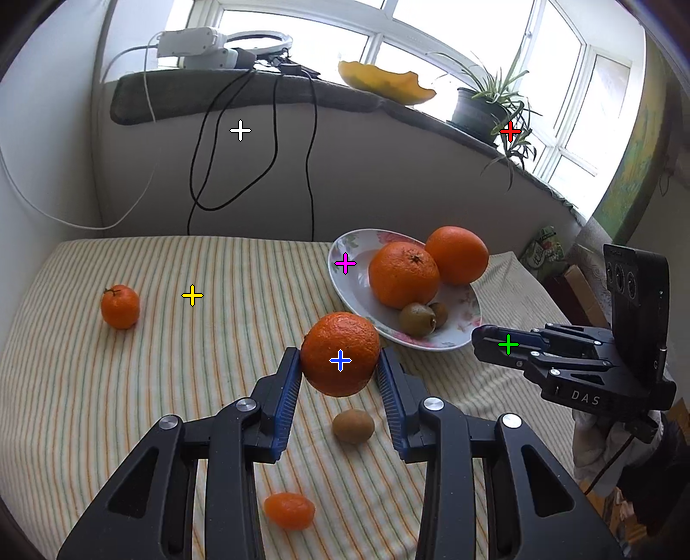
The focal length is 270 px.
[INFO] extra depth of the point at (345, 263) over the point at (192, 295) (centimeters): 6
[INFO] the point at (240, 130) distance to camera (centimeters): 32
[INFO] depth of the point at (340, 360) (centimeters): 10
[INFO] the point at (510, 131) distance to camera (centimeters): 37
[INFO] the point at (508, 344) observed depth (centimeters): 16
